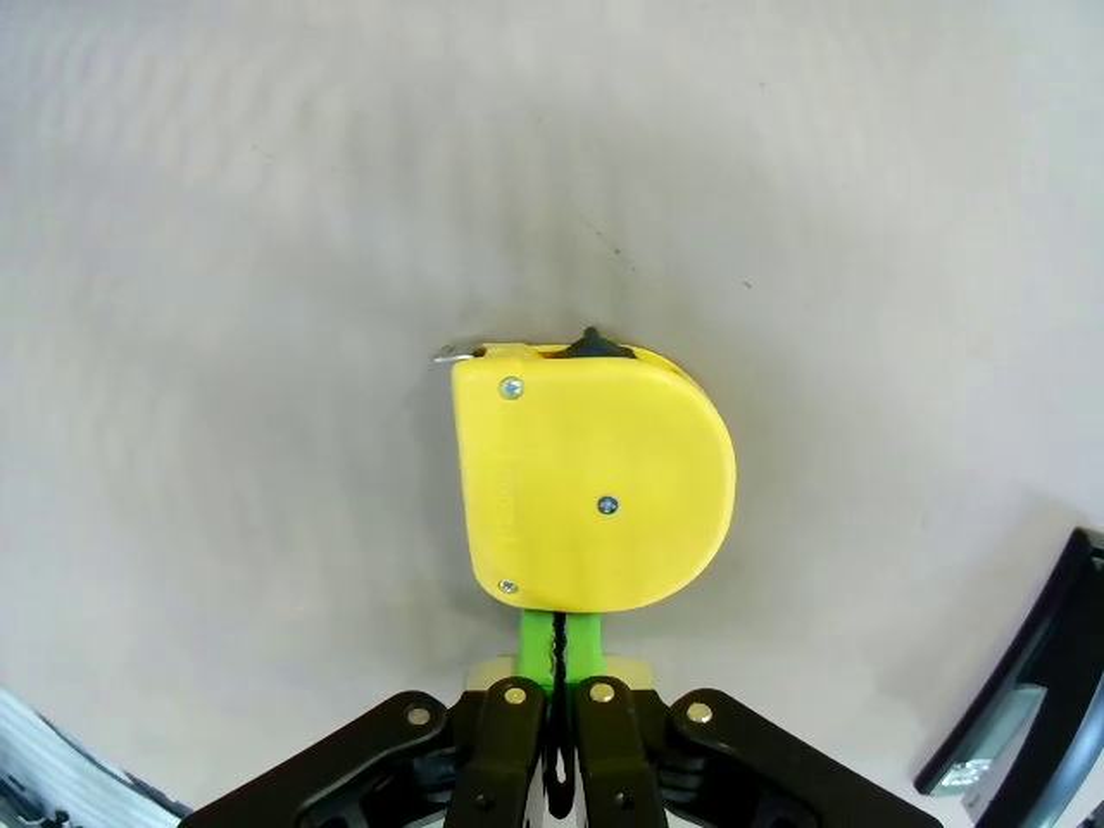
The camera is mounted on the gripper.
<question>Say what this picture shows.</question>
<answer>A yellow tape measure lies on a pale grey surface, right in front of a black gripper with green fingertips.</answer>
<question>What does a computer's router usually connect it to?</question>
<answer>A network, such as the internet</answer>
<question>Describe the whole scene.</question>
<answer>A black gripper with bright green tips reaches in from the bottom towards a yellow tape measure on a plain, light grey surface. A black object that looks like a stapler is partly visible at the lower right, and part of a whitish object shows in the lower left corner.</answer>
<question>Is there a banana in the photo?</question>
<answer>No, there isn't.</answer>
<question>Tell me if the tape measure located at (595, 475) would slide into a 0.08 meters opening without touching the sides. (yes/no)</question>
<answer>yes</answer>
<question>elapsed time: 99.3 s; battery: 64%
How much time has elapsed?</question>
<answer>99.3 s</answer>
